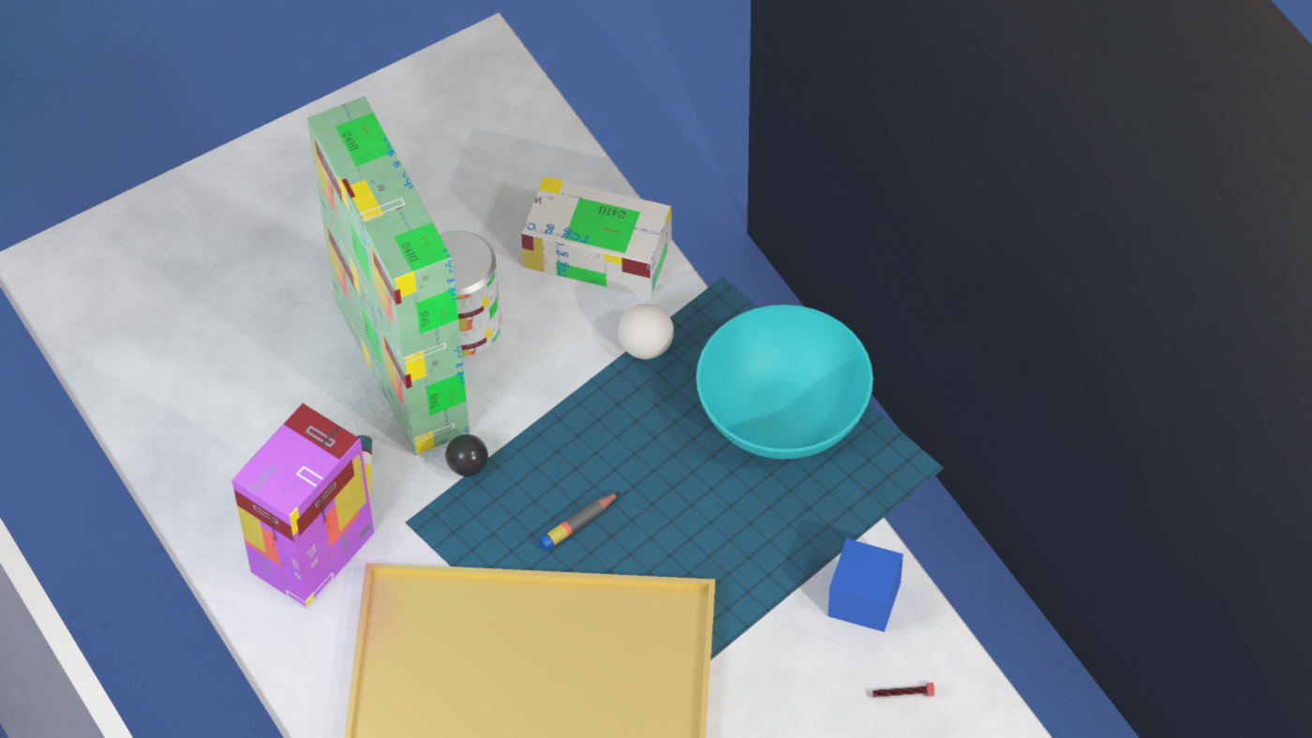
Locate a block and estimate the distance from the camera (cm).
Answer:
(865, 584), 323.9 cm

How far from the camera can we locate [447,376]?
330.2 centimetres

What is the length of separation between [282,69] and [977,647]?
1523 mm

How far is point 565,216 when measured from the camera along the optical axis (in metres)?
3.462

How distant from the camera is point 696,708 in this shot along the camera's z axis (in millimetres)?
3229

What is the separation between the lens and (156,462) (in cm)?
338.2

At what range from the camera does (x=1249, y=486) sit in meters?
3.370

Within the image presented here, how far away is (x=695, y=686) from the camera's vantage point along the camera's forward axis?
3241mm

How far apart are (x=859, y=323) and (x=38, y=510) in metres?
0.951

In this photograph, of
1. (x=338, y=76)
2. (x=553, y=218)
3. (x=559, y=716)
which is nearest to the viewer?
(x=559, y=716)

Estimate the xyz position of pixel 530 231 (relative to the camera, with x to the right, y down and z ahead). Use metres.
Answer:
(-0.119, -0.131, 3.453)

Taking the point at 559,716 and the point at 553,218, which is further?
the point at 553,218

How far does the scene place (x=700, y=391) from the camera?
10.977ft

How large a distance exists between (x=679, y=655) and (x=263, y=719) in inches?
32.52

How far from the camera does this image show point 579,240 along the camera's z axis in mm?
3446

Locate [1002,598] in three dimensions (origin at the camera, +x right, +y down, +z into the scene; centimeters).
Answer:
(38.4, 25.5, 401.4)

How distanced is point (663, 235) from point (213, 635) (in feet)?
2.760

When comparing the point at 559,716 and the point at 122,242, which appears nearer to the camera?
the point at 559,716

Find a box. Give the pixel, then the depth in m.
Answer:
(304, 505), 3.171 m
